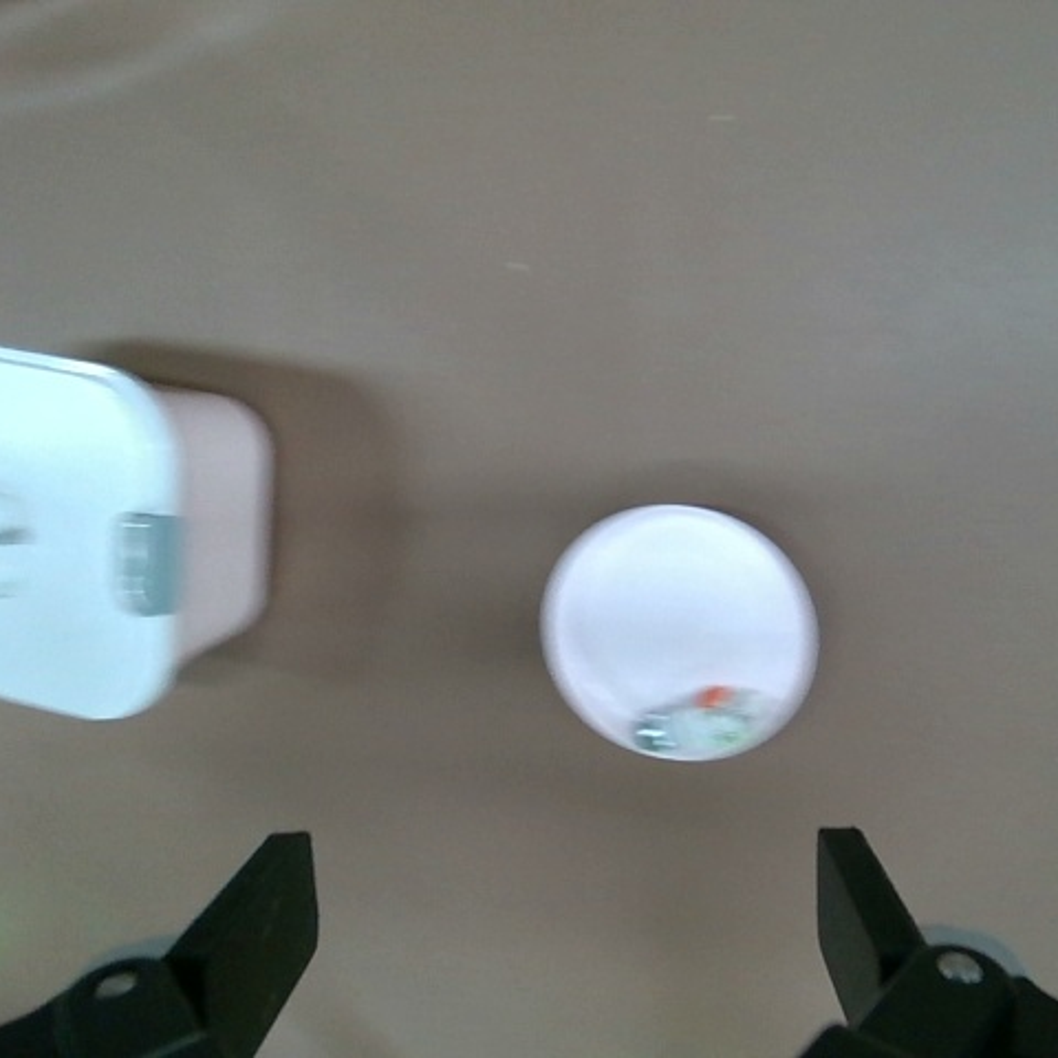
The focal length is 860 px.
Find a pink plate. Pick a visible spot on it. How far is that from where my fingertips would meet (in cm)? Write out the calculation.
Where the fingertips would meet: pixel (566, 843), depth: about 16.4 cm
Pink plate: pixel (682, 629), depth: about 60.3 cm
Forward = object depth - fingertip depth = 60.3 - 16.4 = 43.9 cm
Right of the fingertips: about 5.3 cm
Down from the fingertips: about 0.8 cm
Total distance = sqrt(forward^2 + right^2 + down^2) = sqrt(43.9^2 + 5.3^2 + 0.8^2) = 44.2 cm
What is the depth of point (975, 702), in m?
0.570
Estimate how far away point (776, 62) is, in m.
0.536
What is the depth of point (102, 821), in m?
0.788
